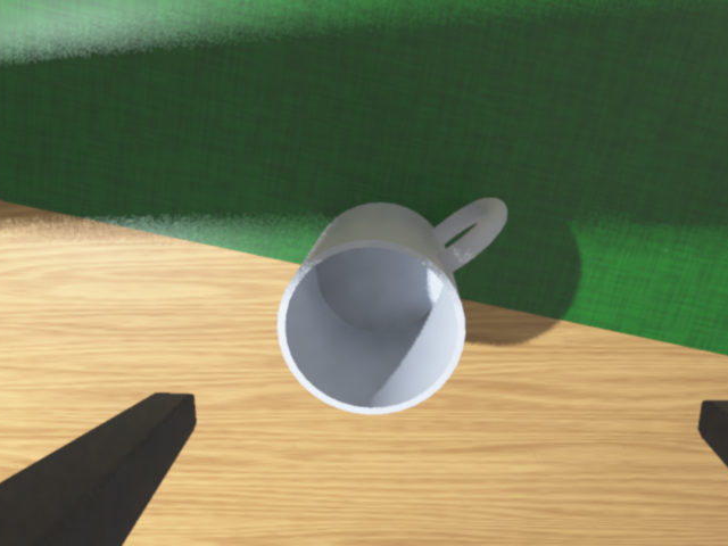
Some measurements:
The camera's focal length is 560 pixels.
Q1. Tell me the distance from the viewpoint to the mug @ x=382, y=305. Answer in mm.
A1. 320 millimeters

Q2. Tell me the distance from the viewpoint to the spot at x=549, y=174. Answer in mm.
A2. 296 millimeters

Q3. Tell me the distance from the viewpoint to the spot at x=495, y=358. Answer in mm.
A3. 329 millimeters

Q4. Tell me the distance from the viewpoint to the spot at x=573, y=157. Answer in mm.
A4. 293 millimeters

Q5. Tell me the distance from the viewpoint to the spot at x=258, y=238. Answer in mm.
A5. 318 millimeters

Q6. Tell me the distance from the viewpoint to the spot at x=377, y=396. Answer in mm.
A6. 253 millimeters

